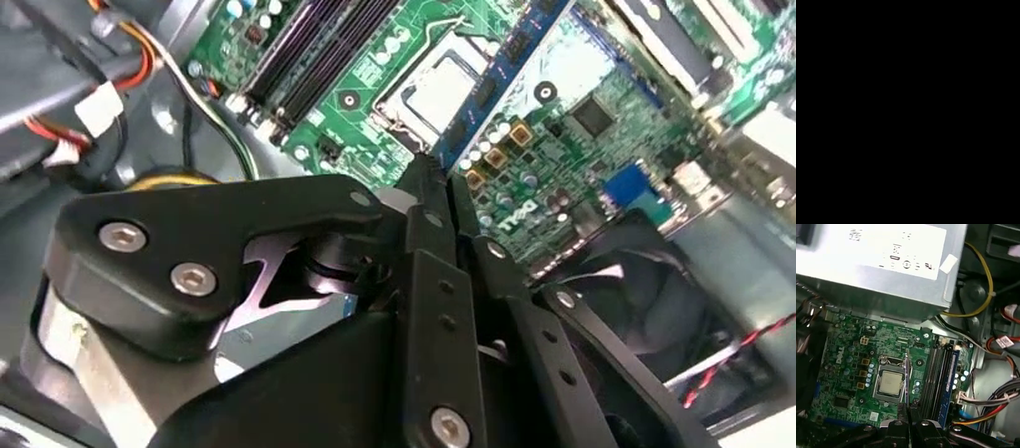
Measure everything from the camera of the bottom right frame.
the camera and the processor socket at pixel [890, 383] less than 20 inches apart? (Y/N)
Y.
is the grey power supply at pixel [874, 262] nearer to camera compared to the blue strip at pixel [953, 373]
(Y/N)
Y.
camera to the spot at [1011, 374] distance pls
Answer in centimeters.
26.3 centimeters.
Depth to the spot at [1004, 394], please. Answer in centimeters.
24.7 centimeters.
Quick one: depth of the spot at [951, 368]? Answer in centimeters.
27.3 centimeters.
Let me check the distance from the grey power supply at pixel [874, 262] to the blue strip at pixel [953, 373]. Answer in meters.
0.189 meters.
